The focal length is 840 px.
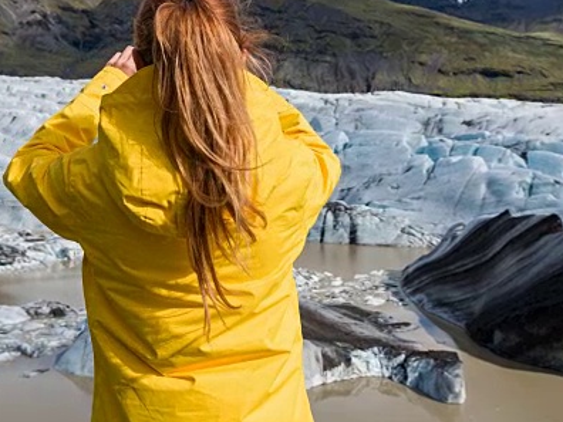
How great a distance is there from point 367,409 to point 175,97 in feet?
13.0

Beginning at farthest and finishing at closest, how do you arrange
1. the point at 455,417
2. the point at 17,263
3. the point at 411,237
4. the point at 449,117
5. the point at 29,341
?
1. the point at 449,117
2. the point at 411,237
3. the point at 17,263
4. the point at 29,341
5. the point at 455,417

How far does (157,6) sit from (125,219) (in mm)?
402

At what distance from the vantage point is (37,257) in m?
10.3

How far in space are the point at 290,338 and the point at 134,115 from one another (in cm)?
55

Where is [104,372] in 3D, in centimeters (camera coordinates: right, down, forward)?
(-35, 32, 166)

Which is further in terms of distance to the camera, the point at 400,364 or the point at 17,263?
the point at 17,263

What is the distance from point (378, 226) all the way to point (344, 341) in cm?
637

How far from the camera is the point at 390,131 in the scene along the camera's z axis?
16.5 meters

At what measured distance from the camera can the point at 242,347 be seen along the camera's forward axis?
63.3 inches

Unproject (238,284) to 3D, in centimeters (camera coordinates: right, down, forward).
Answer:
(-8, 14, 157)

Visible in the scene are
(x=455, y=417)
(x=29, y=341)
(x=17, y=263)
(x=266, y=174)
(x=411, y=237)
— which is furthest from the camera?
(x=411, y=237)

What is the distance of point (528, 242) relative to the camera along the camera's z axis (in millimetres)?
7443

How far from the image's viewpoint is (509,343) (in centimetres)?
637

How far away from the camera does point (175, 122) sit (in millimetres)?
1444

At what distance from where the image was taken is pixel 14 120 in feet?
54.6

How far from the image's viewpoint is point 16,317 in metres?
7.22

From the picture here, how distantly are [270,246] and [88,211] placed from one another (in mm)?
344

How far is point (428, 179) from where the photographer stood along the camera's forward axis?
14293mm

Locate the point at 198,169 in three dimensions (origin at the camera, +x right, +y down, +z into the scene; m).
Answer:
(-0.14, -0.07, 1.44)

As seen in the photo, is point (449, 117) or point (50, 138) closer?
point (50, 138)

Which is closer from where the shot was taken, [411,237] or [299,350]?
[299,350]

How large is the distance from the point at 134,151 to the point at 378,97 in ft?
65.1
